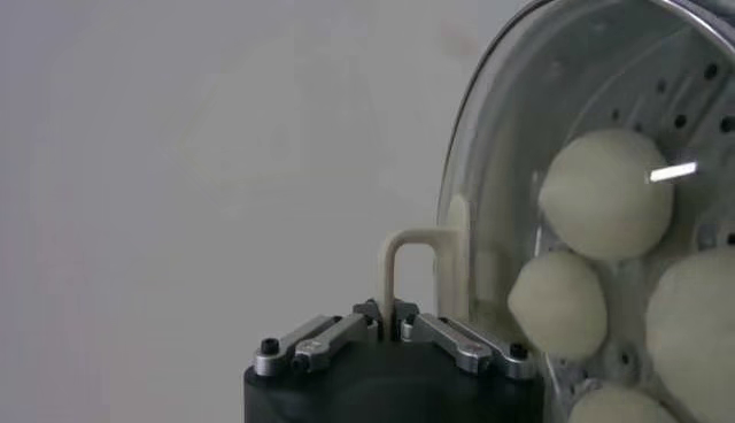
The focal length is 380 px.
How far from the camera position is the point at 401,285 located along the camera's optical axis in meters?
0.526

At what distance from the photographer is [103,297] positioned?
51.7cm

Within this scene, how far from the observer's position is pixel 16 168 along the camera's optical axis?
551 millimetres

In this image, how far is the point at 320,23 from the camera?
1.797ft

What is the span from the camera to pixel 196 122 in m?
0.532

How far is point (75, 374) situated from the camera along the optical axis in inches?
19.80

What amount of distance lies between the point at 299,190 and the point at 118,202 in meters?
0.260

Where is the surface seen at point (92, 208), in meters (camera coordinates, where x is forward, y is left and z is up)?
(0.536, 0.397, 0.007)

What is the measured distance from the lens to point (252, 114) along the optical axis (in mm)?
533

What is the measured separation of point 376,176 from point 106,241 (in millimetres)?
391

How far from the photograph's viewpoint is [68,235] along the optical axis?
532 millimetres

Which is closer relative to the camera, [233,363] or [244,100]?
[233,363]

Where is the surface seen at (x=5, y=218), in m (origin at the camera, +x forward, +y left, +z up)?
(0.539, 0.525, -0.008)

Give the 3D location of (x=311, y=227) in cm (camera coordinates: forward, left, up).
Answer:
(52.2, 8.0, -1.9)

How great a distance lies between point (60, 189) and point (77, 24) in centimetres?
25.3

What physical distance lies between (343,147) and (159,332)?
0.357 meters

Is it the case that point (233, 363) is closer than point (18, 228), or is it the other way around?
point (233, 363)

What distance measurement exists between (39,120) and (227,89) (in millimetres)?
296

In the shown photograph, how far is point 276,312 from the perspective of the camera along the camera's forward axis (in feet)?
1.667

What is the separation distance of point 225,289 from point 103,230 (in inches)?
7.79
